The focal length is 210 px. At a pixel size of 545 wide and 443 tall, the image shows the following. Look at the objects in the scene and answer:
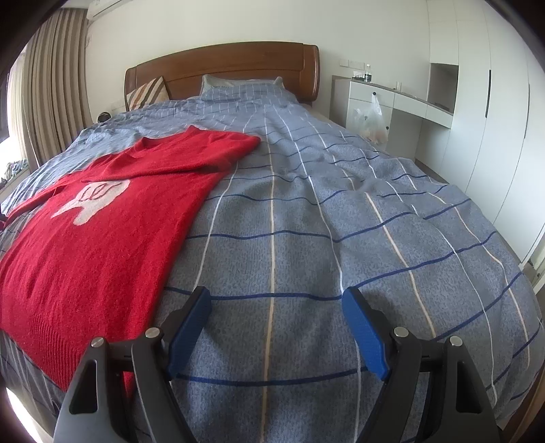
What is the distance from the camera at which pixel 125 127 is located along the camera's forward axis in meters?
0.81

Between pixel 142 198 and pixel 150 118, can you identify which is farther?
pixel 150 118

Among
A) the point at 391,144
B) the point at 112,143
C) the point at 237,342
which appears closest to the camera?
the point at 237,342

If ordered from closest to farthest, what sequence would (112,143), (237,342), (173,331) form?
(173,331)
(237,342)
(112,143)

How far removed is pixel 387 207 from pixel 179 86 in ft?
6.48

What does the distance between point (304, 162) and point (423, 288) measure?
229 millimetres

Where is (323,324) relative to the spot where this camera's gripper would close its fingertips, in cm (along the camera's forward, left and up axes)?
(-2.2, -2.6, -1.4)

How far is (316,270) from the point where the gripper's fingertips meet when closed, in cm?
3.1

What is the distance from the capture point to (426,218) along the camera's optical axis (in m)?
0.16

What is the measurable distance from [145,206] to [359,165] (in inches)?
10.49

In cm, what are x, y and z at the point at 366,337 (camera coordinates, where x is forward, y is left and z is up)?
(7.6, -3.9, -4.4)

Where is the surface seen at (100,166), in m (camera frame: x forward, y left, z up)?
(0.320, 0.378, 0.148)

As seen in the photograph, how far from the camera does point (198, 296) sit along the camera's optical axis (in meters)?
0.10

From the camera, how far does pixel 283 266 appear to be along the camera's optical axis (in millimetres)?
135

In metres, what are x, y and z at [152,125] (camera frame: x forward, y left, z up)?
(0.699, 0.525, 0.467)

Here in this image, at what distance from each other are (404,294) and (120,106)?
2546 mm

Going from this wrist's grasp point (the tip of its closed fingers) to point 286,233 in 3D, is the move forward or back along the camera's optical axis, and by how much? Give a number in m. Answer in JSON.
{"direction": "forward", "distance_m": 0.029}

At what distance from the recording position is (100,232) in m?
0.14

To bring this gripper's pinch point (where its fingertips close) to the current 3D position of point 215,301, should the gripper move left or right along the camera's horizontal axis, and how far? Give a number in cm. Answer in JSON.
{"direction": "left", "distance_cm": 3.5}

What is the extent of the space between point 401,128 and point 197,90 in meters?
2.10

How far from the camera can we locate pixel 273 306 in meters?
0.11

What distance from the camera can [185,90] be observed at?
138.0cm

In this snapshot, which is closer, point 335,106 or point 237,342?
point 237,342

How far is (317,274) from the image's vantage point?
135 millimetres

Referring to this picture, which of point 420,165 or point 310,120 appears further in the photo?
point 420,165

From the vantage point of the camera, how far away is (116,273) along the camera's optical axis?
0.371 ft

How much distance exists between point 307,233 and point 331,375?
0.10m
